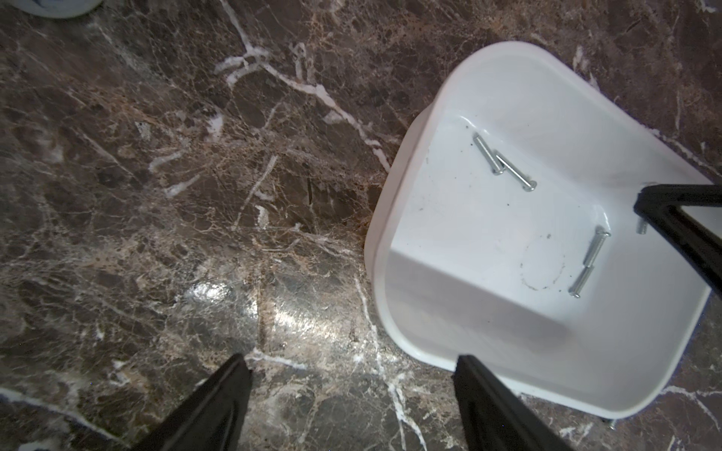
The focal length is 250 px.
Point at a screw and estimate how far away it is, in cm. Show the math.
Pixel: (602, 233)
Opposite edges: (583, 263), (604, 230)
Size in pixels = √((604 - 583)² + (263 - 230)²) = 39 px
Physical size ≈ 3.4 cm
Distance from the camera = focal length · physical size / size in pixels = 250 · 3.4 / 39 = 21.8 cm
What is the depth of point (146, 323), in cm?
16.5
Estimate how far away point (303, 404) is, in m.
0.196
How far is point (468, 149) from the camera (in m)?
0.193
